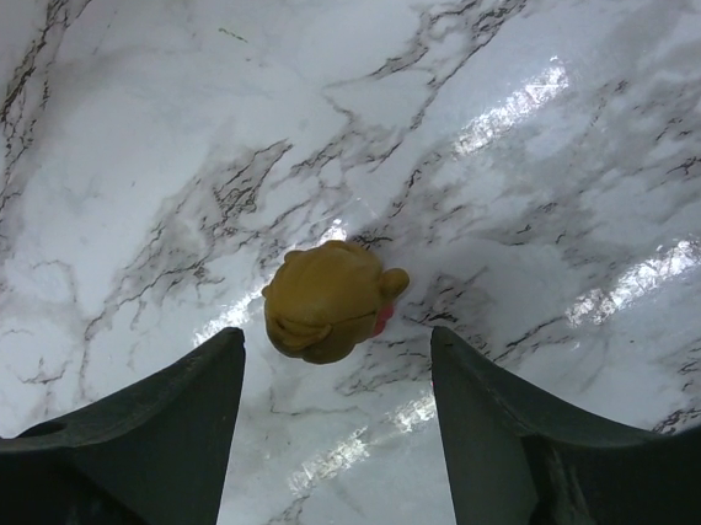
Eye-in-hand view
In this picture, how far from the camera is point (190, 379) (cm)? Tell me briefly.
Close to 10.3 centimetres.

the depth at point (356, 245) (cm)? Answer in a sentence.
Point (356, 245) sits about 18.0 centimetres away.

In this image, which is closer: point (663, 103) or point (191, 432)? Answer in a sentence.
It looks like point (191, 432) is nearer.

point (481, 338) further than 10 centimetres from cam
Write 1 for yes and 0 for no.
1

